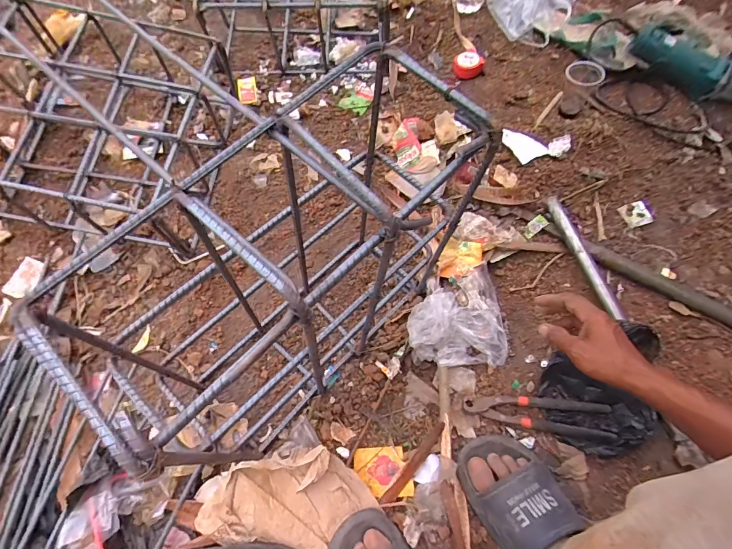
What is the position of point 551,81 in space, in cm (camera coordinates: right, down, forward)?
(42.4, -44.0, 85.7)

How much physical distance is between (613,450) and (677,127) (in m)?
0.722

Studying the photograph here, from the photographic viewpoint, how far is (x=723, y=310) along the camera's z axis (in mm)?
638

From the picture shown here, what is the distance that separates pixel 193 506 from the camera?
55.0 centimetres

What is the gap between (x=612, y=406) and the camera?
57.4 centimetres

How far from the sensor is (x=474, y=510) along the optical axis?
52.7cm

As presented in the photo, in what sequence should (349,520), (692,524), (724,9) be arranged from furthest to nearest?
(724,9) > (349,520) > (692,524)

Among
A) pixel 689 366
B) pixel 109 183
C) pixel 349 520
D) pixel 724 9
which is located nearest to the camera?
pixel 349 520

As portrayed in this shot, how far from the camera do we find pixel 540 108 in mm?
839

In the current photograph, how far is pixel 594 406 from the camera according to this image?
0.580 meters

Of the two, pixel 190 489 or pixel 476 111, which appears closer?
pixel 476 111

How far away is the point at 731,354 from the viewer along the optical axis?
0.612 metres

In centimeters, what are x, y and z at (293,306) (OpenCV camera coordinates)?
(-5.2, 2.4, 27.2)

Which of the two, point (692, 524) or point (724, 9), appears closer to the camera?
point (692, 524)

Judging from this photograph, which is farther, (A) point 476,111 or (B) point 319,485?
(B) point 319,485

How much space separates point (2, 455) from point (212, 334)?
338 millimetres

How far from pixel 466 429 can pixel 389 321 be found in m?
0.207

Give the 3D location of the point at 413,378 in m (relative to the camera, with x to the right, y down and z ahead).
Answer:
(0.078, 0.168, 0.601)

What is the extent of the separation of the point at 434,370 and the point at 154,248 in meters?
0.569

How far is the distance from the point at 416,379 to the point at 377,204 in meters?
0.384

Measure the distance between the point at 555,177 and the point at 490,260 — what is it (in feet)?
0.795

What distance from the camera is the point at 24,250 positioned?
72.1cm

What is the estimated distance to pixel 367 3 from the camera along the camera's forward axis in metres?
0.985
